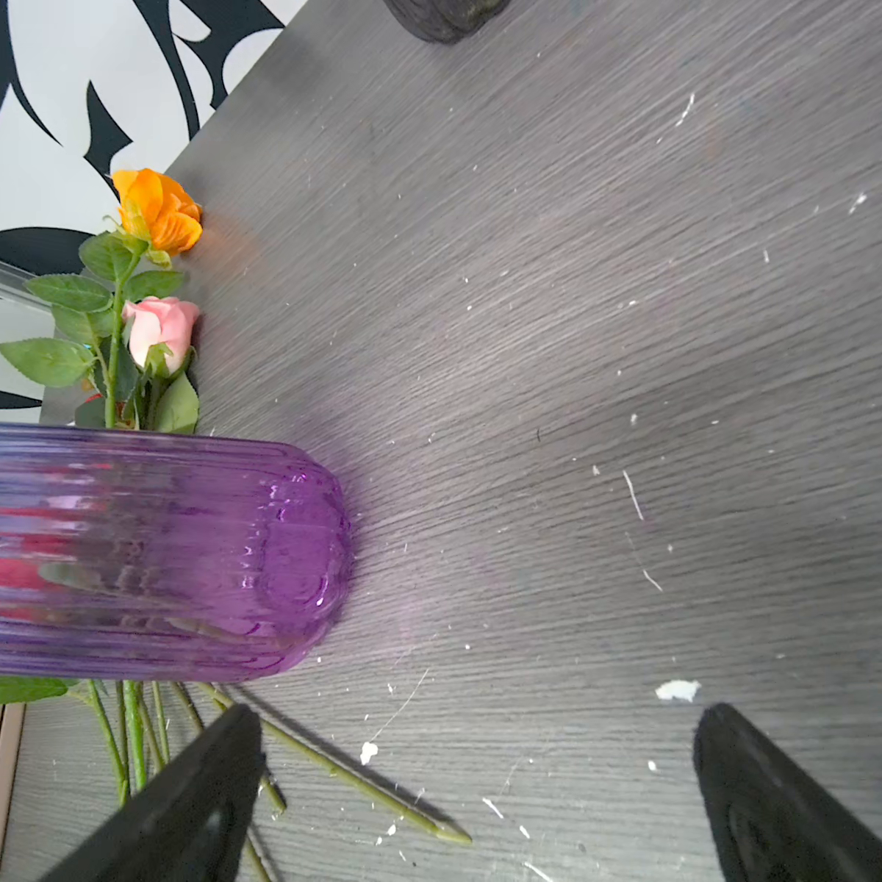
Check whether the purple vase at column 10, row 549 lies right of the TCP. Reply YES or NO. NO
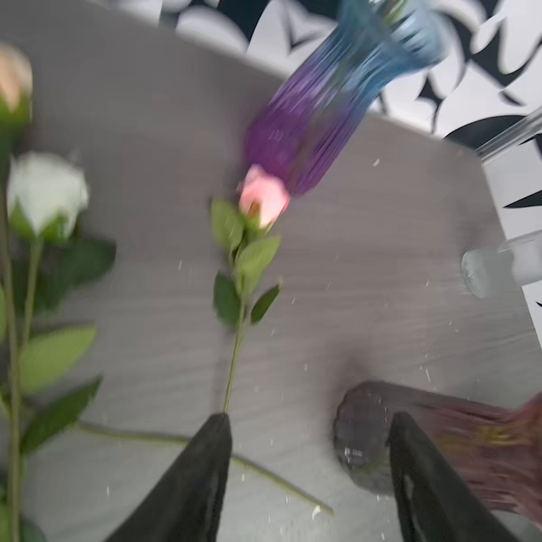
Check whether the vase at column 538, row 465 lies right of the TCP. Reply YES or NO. YES
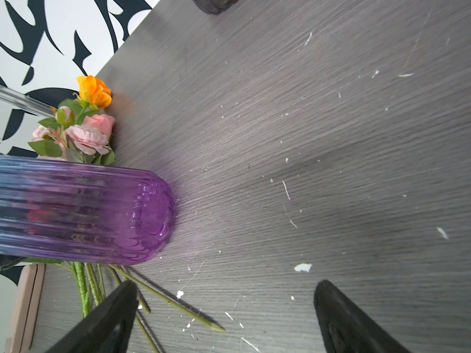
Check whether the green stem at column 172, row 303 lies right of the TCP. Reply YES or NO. NO
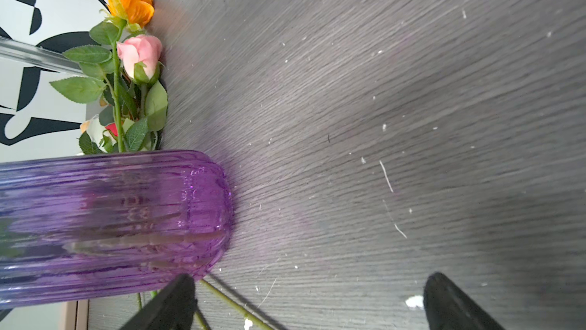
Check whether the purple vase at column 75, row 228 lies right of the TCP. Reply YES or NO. NO
